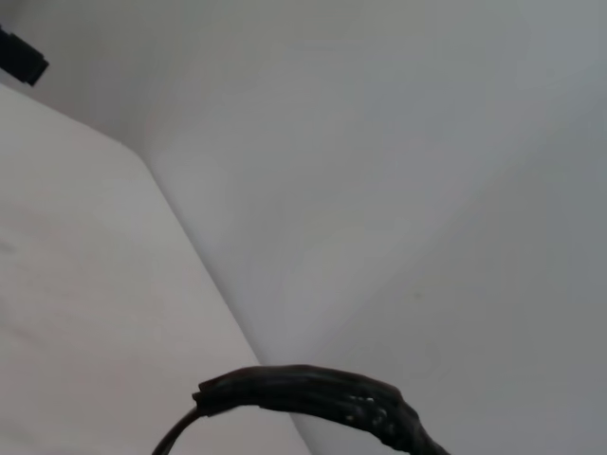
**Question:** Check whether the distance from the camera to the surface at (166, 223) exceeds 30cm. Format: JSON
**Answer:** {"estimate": true}

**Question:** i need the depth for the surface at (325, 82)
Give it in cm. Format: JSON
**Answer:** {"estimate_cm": 61.7}

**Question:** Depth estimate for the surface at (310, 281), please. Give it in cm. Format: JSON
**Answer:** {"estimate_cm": 56.4}

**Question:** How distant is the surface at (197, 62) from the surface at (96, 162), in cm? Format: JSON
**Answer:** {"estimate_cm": 19.6}

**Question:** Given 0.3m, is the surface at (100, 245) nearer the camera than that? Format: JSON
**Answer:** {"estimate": false}

